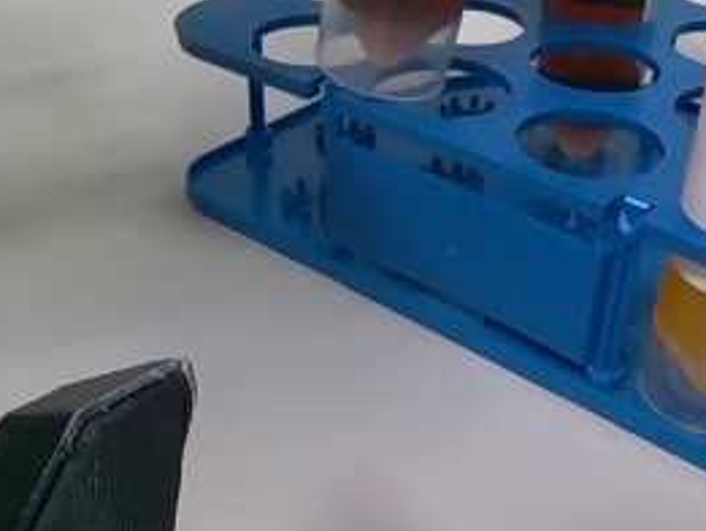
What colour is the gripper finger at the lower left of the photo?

The gripper finger is black.

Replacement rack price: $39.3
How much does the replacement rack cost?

The replacement rack costs $39.3.

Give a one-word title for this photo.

Rack

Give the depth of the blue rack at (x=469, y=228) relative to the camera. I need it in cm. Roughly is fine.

21 cm.

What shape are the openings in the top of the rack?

The openings are round.

